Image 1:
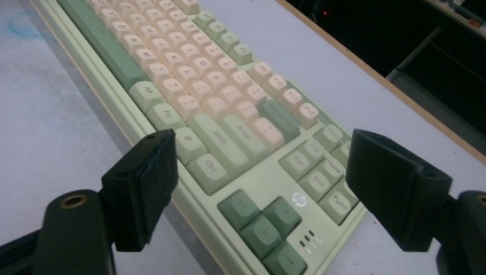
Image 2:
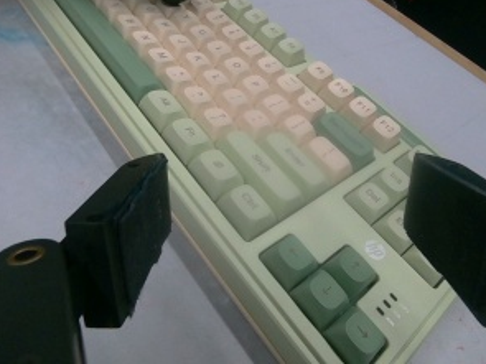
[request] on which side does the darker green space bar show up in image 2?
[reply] left
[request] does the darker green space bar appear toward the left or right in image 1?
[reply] left
